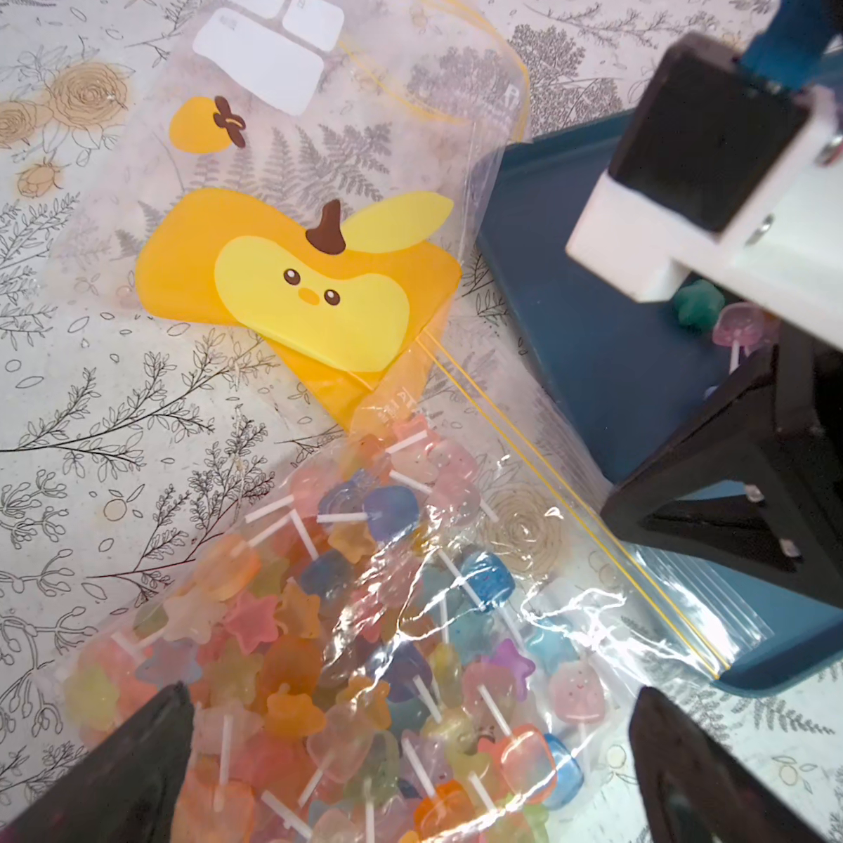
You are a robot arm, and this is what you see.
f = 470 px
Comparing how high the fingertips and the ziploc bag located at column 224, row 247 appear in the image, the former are lower.
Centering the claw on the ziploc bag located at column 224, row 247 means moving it 7.8cm left and 6.6cm up.
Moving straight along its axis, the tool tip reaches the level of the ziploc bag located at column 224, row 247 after 14.1cm.
